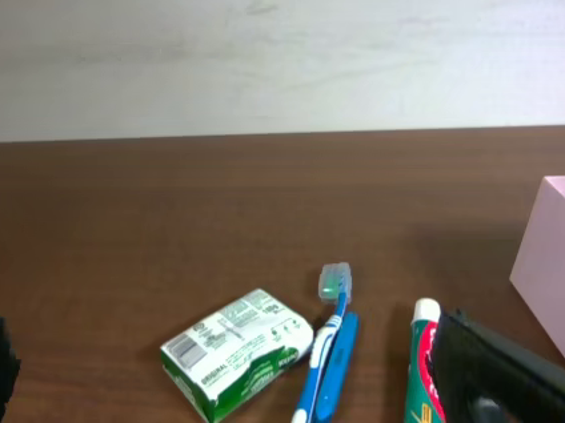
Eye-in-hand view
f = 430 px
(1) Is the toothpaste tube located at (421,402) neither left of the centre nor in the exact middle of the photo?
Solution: yes
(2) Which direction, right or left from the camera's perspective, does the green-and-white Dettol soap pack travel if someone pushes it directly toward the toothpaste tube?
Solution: right
